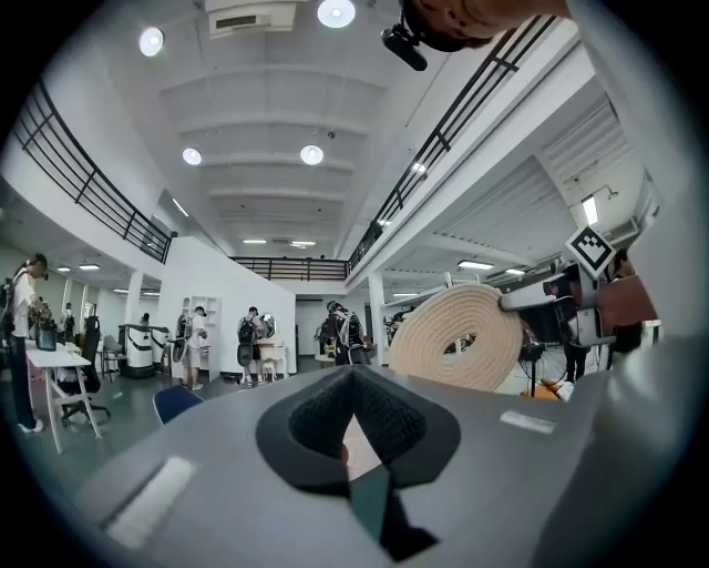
- depth at pixel <261, 221>: 22.6 feet
- d(pixel <297, 181>, pixel <284, 260>): 9.5 feet
- camera range to pixel <420, 236>: 7.6 feet
- pixel <297, 181> camera range: 17.4 feet
- pixel <255, 236> camera range: 25.7 feet
- pixel <237, 384>/pixel <268, 208> closer to camera: pixel <237, 384>
- lens-to-pixel <284, 260> distance: 18.9 feet
- distance from pixel <420, 236> to pixel <268, 208>: 21.2 feet
